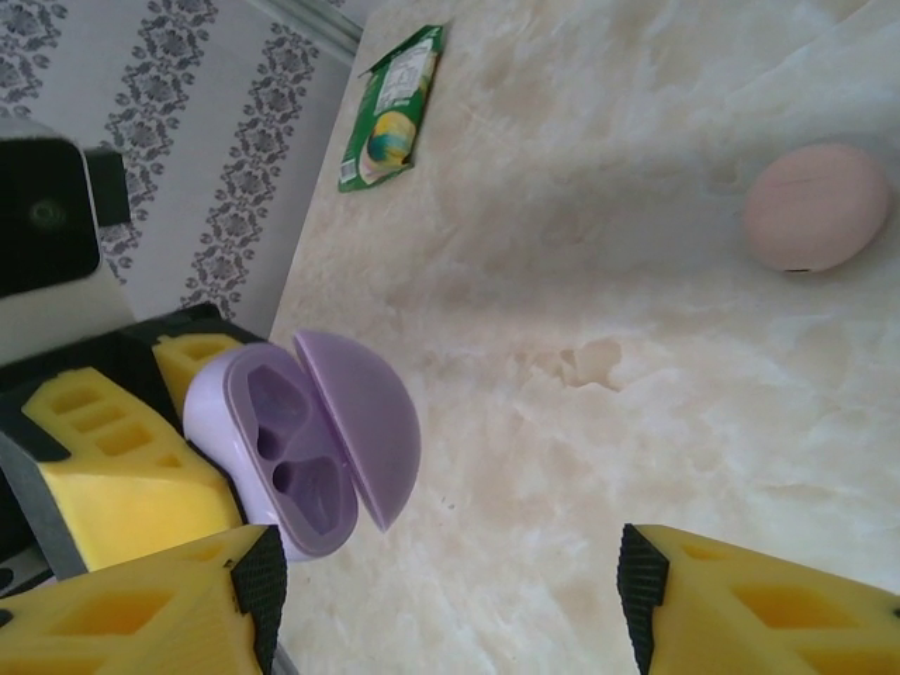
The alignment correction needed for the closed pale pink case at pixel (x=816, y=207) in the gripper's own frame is 13 centimetres right and 3 centimetres up.
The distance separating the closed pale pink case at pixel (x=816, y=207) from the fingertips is 19 centimetres.
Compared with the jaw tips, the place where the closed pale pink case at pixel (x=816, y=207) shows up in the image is higher.
